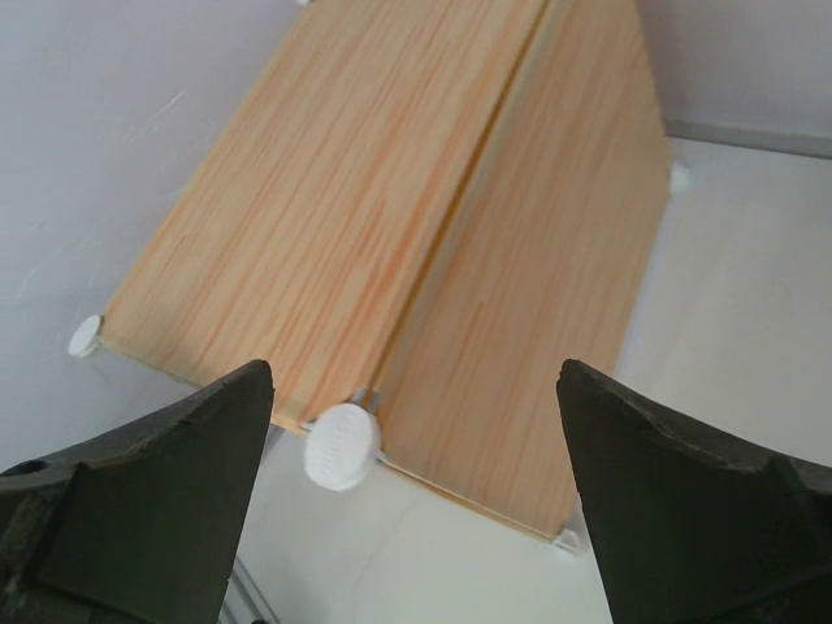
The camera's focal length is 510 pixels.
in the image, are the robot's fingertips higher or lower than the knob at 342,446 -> The robot's fingertips are higher in the image.
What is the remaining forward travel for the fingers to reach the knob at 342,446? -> I'd say 0.8cm.
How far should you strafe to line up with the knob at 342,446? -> Around 3.0cm to the left.
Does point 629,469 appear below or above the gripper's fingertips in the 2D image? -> In the 2D image, point 629,469 is below the gripper's fingertips.
